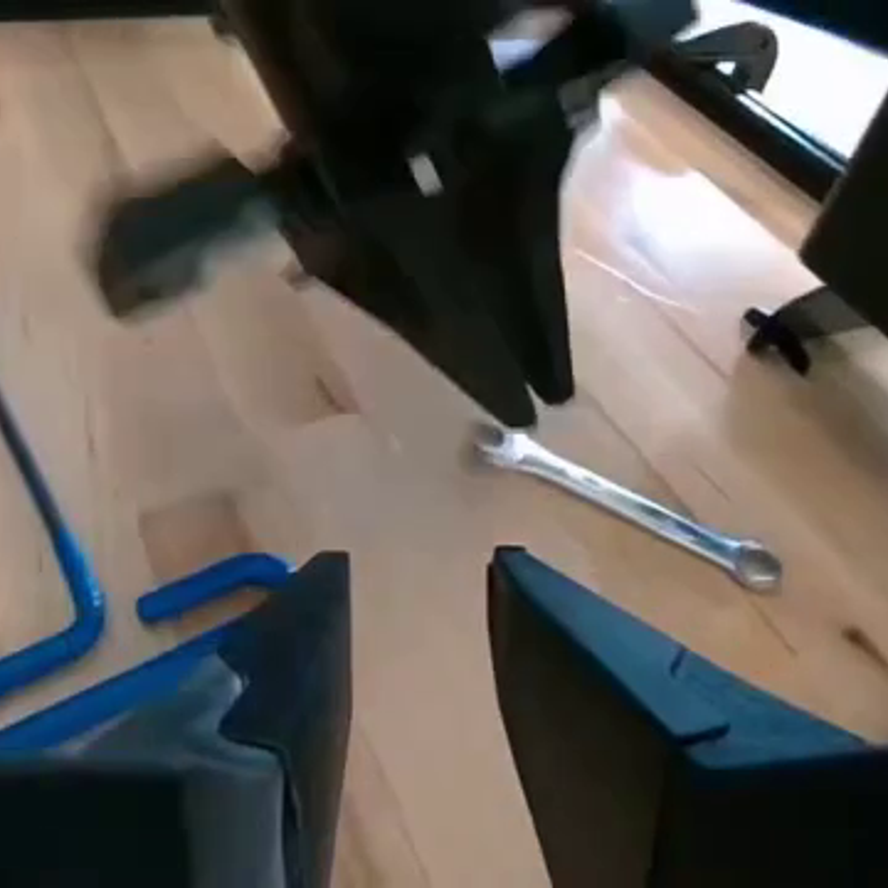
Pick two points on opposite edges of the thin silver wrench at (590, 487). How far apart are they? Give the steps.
Physical size ≈ 11.1 cm
Opposite edges: (477, 434), (781, 577)
Size in the image = √((781 - 477)² + (577 - 434)²) = 336 px
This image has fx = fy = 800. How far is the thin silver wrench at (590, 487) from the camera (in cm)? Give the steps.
Depth = focal length × physical size / size in the image = 800 × 11.1 / 336 = 26.4 cm
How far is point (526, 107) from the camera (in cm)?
20.3
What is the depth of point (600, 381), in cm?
31.8
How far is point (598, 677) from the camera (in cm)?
6.9
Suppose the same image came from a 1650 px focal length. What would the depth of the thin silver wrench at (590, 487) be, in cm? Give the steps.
Depth = focal length × physical size / size in the image = 1650 × 11.1 / 336 = 54.5 cm
